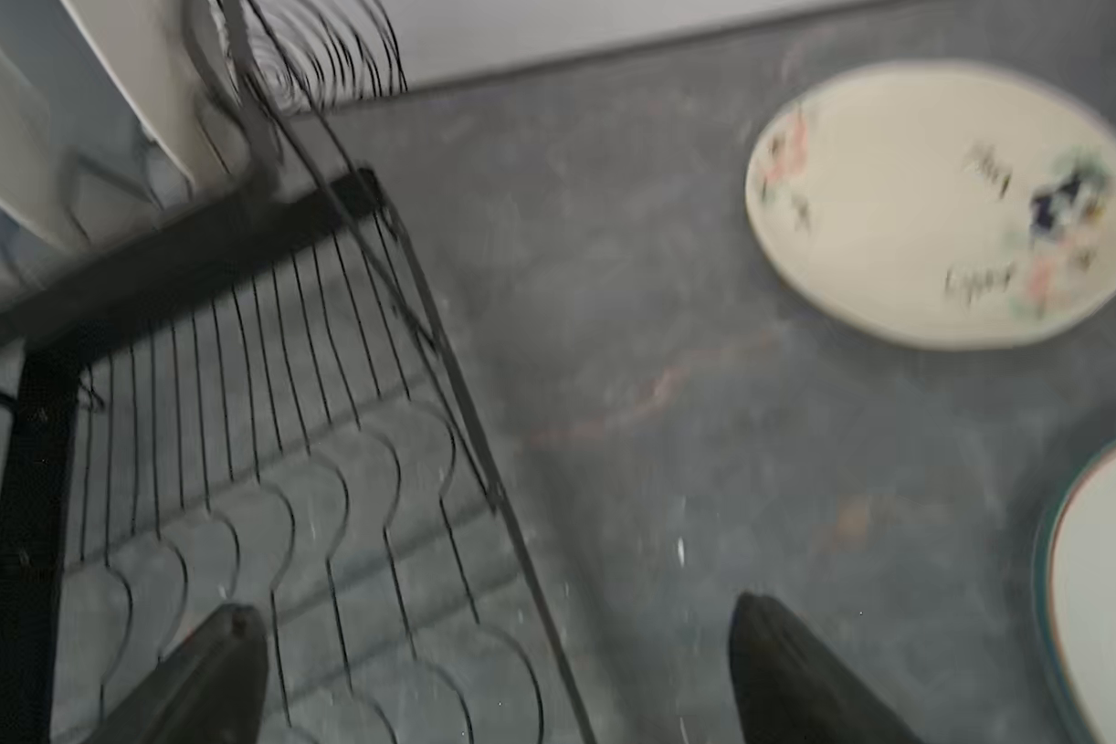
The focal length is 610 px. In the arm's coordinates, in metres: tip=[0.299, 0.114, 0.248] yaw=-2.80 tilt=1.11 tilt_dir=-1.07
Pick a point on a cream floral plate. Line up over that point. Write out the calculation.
Cream floral plate: at (945, 197)
Going straight down, the gripper lands at: (648, 704)
Gap right in the image ≈ 0.213 m
Gap up in the image ≈ 0.235 m
Image right, in the arm's axes = (cos(yaw), sin(yaw)) = (cos(-2.80), sin(-2.80)) = (-0.942, -0.335)
Image up, in the arm's axes = (-sin(yaw), cos(yaw)) = (0.335, -0.942)
Move = gap right × image right + gap up × image up = 0.213 × (-0.942, -0.335) + 0.235 × (0.335, -0.942) = (-0.122, -0.293) m
New position = tip + move = (0.299, 0.114) + (-0.122, -0.293) = (0.177, -0.179) m
Length of the move = √((-0.122)² + (-0.293)²) = 0.317 m
Lined up already (within 0.02 m)? 0.317 ≥ 0.02, so no
